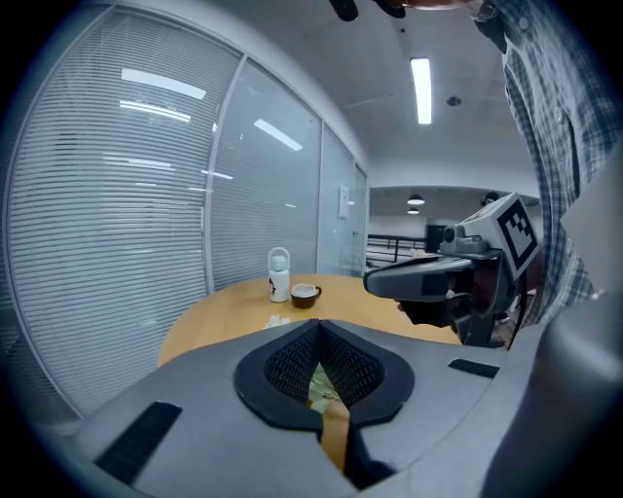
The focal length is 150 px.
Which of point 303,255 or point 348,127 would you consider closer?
point 303,255

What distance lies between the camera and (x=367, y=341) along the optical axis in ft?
0.219

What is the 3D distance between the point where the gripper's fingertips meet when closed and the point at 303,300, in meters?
0.430

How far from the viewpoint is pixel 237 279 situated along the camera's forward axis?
33.80 inches

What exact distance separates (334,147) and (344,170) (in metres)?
0.392

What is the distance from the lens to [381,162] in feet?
9.517

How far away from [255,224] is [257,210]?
9.4 centimetres

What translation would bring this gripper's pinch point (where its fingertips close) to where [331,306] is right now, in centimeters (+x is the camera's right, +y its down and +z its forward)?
(6.1, 17.4, 43.9)

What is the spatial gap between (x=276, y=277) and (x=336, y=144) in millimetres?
1990

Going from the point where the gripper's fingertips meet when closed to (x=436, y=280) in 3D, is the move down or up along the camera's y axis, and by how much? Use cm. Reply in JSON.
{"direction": "up", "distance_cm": 2.6}

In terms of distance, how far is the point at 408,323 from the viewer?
1.344 ft

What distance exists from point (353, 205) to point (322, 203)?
1.072 metres

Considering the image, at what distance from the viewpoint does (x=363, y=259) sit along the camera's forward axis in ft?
10.882

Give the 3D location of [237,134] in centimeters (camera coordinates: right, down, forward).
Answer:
(-47.3, -70.6, 71.1)

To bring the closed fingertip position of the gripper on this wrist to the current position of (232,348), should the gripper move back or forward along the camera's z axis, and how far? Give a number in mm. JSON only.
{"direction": "back", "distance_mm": 49}

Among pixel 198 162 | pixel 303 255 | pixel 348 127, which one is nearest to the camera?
pixel 198 162

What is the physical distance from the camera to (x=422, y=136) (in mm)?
2301

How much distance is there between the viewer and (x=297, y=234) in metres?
1.296

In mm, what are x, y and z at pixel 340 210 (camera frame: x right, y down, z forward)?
(369, -535, 1995)

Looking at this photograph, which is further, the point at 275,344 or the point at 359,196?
the point at 359,196

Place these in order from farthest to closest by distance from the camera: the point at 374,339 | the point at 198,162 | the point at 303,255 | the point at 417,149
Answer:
the point at 417,149 → the point at 303,255 → the point at 198,162 → the point at 374,339

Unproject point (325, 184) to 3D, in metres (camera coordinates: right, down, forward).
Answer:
(0.136, -0.742, 1.602)

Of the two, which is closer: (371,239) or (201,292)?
(201,292)

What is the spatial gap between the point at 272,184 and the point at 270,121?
51.1cm

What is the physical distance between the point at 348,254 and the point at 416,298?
239.6cm

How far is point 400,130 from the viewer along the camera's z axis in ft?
7.792

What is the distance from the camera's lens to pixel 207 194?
2.150 ft
